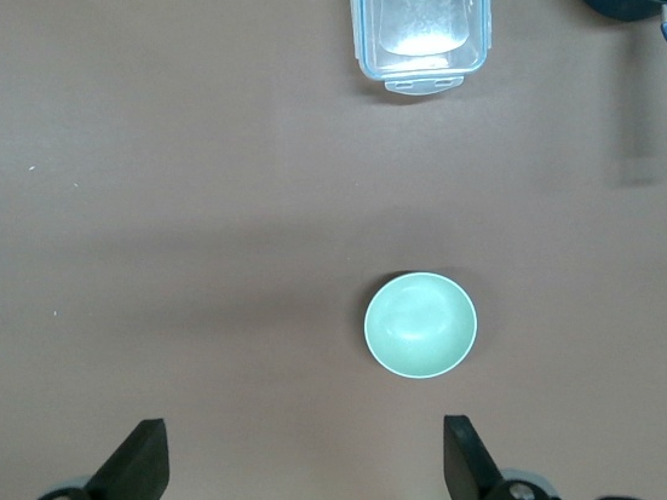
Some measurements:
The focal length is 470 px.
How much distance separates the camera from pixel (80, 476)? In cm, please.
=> Approximately 68.1 cm.
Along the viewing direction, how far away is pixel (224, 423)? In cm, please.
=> About 65.6 cm.
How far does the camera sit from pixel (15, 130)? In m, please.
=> It's 0.590 m away.
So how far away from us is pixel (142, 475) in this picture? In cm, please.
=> That's 12.9 cm.
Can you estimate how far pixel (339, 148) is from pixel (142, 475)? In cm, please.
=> I get 48.9 cm.
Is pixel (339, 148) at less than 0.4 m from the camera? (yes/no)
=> No.
